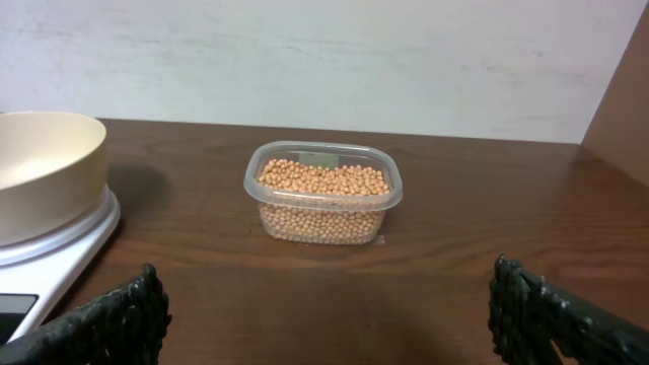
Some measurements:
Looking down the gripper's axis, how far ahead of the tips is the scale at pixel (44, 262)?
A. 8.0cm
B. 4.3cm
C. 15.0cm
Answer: C.
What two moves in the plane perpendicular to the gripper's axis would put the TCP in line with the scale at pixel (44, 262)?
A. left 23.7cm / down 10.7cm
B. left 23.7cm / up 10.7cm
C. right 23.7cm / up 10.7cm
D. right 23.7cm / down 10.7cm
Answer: A.
